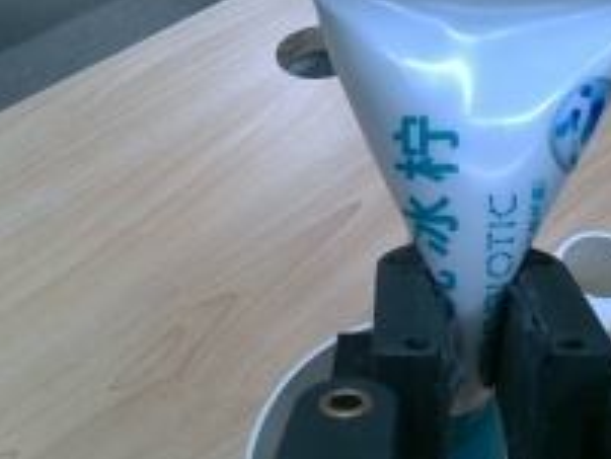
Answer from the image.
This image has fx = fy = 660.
Which one is more in the foreground, point (527,117) or point (59,156)? -> Point (527,117) sits closer.
If you measured from the camera, would point (278,68) or point (317,214) be closer? -> That's point (317,214).
Identify the one closer to the camera: point (193,44) or point (28,214). -> Point (28,214) is closer to the camera.
Work out how far point (235,287) is from the camera's viewpoint. Answer in inches. -> Around 11.4 inches.
Work out how far point (193,44) is from point (28,214). Answer in inches. -> I get 5.6 inches.
